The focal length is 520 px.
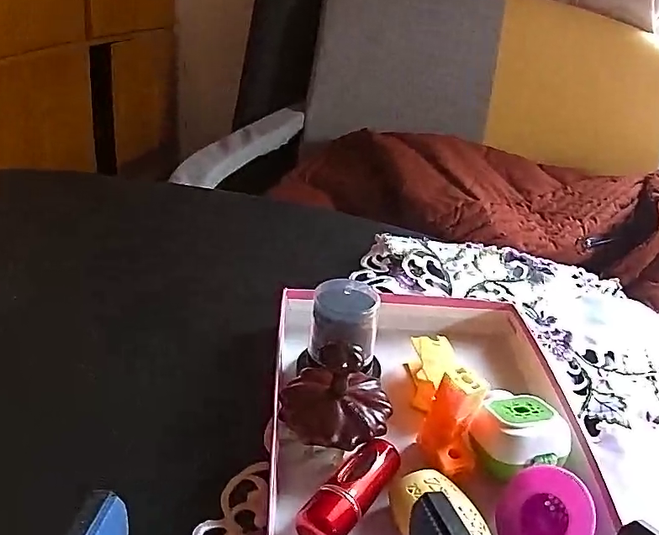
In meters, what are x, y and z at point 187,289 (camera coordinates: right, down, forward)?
(-0.123, 0.018, 0.440)

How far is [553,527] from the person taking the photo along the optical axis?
225 millimetres

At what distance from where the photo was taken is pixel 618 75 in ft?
2.946

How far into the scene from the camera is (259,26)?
45.71 inches

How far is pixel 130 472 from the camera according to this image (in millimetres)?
264

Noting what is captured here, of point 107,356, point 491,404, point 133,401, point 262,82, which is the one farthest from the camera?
point 262,82

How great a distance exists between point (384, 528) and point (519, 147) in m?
0.908

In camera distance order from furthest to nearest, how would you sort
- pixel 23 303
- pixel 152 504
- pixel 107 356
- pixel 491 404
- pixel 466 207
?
pixel 466 207, pixel 23 303, pixel 107 356, pixel 491 404, pixel 152 504

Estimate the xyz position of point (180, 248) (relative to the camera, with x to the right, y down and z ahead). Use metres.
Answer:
(-0.148, -0.022, 0.503)

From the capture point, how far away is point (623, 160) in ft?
3.031

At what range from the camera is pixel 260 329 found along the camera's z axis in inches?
15.67

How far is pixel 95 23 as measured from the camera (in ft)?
3.448

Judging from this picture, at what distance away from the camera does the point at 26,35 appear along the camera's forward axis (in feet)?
2.806

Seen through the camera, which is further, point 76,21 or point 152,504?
point 76,21

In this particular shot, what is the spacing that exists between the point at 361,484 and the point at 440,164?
699mm

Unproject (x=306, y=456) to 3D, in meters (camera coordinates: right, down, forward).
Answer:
(-0.012, 0.109, 0.286)

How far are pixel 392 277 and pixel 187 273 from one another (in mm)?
190

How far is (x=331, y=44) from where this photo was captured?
1.064 m

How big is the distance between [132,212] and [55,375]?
0.287 m

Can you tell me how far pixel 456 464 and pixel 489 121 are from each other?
873mm

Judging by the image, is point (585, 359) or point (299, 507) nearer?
point (299, 507)

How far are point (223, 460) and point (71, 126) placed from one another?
3.462 ft

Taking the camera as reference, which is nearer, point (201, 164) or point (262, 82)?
point (201, 164)
